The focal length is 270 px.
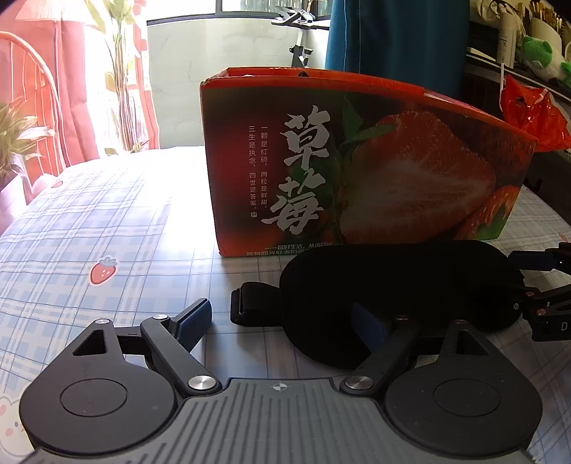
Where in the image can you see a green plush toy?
[539,54]

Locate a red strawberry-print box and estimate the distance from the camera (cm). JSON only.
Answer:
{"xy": [357, 161], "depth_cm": 16.2}

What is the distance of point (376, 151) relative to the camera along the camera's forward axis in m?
0.16

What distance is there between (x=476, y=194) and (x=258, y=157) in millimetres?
192

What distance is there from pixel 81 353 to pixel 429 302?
0.613 ft

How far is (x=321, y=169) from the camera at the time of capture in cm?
16.3

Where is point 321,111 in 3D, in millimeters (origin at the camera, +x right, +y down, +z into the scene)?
(23, -75, 139)

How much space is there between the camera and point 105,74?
45.7 cm

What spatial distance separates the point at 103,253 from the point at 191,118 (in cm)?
180.0

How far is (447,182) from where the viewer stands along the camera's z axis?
0.18 metres

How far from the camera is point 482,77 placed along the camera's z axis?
0.40 m

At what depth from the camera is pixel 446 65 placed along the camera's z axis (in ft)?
1.20

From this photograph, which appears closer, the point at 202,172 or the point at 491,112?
the point at 202,172

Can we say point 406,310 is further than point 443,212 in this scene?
No

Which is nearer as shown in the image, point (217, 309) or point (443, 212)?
point (217, 309)

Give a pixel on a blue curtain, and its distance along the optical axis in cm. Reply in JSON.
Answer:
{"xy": [396, 36], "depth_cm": 35.2}

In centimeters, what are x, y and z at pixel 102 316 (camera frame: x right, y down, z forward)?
(-12.5, 5.2, 15.1)

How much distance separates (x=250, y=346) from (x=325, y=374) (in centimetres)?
4.6

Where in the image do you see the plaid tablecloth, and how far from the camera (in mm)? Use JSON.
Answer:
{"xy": [107, 221], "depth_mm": 236}

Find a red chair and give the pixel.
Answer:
(29,71)

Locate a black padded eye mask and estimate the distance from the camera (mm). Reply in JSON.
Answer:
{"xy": [410, 278], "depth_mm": 167}

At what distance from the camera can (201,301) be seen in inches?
5.30

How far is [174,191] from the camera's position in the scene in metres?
0.29
